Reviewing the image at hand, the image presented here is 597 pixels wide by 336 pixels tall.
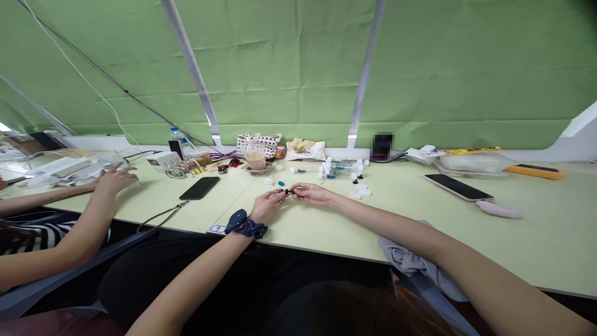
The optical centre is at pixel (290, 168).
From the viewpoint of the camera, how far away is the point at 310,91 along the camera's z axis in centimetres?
63.0

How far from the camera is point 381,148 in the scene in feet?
2.29

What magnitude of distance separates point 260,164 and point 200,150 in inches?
14.42

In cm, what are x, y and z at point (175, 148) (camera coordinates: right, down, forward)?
(-66.1, -15.7, 85.5)

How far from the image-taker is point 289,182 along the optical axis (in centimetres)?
56.8

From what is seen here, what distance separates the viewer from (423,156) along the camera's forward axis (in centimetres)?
58.7

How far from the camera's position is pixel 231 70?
25.25 inches

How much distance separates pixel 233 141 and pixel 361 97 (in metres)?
0.68

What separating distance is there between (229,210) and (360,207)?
36.5cm

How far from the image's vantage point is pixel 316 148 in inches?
29.14

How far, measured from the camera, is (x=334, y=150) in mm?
757

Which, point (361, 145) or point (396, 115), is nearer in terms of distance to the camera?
point (396, 115)

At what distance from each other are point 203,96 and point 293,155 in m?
0.63

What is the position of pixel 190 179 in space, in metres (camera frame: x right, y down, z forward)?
(-0.445, 0.065, 0.664)

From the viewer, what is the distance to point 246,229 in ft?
1.02

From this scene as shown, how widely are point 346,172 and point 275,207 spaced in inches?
13.85

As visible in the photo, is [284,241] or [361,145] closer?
[284,241]

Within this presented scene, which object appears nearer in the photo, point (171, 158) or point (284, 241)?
point (284, 241)

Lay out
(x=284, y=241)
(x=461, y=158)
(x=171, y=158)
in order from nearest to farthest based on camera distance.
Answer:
1. (x=284, y=241)
2. (x=461, y=158)
3. (x=171, y=158)

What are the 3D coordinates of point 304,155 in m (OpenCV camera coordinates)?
(0.073, -0.086, 0.744)

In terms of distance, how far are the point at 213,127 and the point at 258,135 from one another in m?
0.35

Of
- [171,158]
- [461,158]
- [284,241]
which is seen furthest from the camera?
[171,158]

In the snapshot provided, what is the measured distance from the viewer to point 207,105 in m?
0.81
